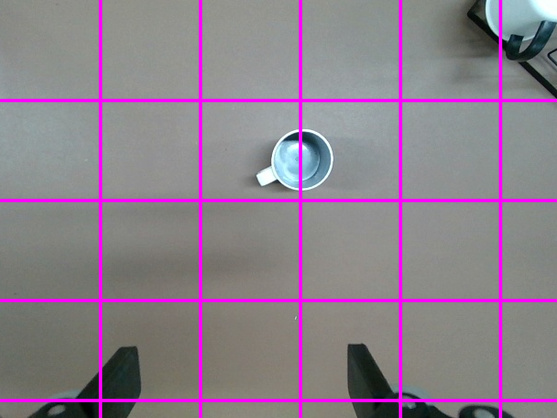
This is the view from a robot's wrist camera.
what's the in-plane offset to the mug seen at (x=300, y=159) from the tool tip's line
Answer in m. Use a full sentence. The planar move that aligns the end effector with the mug seen at (x=300, y=159) is 0.068 metres right and 0.110 metres up.
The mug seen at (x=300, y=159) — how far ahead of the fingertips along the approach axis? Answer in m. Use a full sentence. In the pointing direction, the distance still to close between the jaws and the mug seen at (x=300, y=159) is 0.422 metres.
